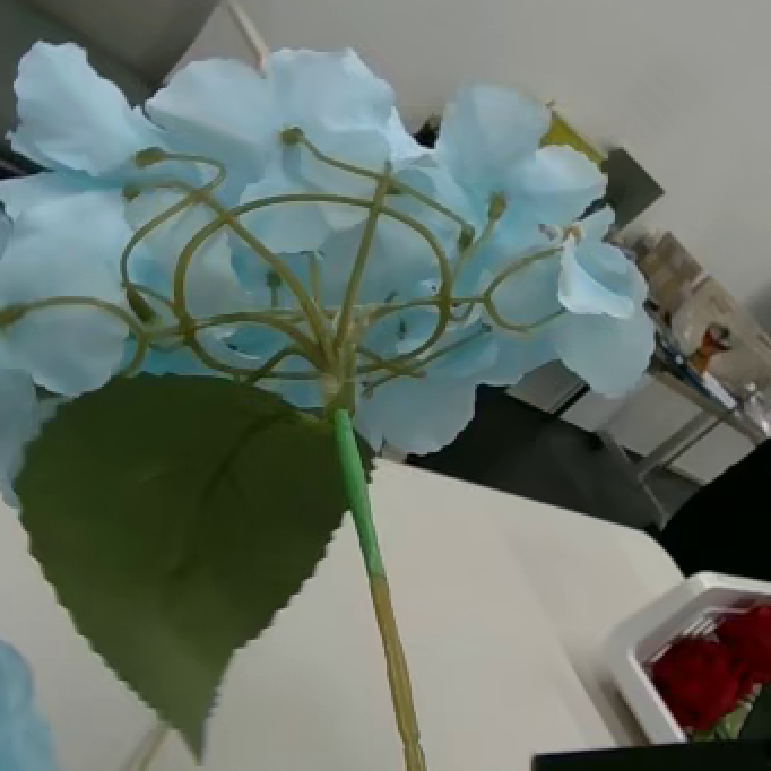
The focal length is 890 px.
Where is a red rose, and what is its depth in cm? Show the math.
Pixel: (699, 683)
Edges: (674, 645), (721, 714)
Size in the image = sqrt((721 - 674)^2 + (714 - 645)^2) = 83 px
True size: about 6.7 cm
Distance = focal length * true size / size in the image = 890 * 6.7 / 83 = 71.8 cm
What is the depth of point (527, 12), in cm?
212.9
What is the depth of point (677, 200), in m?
2.875
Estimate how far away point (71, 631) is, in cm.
37.5
